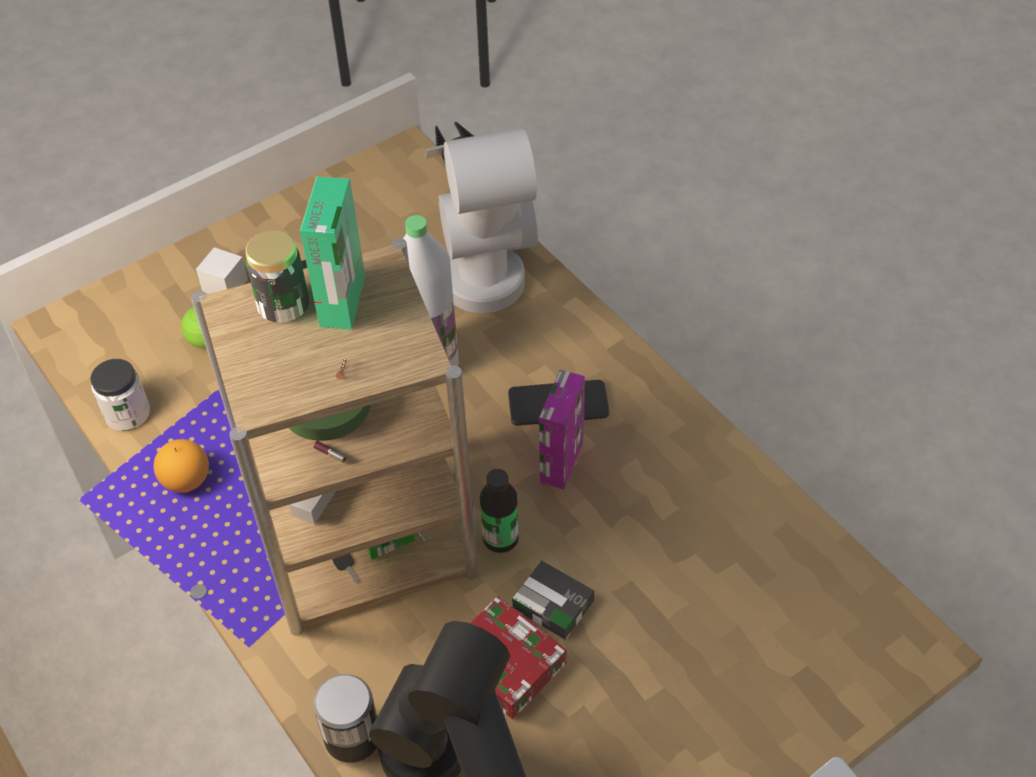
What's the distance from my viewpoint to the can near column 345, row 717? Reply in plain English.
Relative to the camera, the can near column 345, row 717 sits at a depth of 1.70 meters.
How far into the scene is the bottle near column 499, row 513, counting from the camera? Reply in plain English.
The bottle near column 499, row 513 lies at roughly 1.89 meters from the camera.
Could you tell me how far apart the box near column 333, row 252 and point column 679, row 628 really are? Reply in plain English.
Point column 679, row 628 lies at a distance from the box near column 333, row 252 of about 0.73 meters.
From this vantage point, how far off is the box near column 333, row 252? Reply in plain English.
The distance between the lens and the box near column 333, row 252 is 1.54 meters.
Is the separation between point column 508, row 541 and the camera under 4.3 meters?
yes
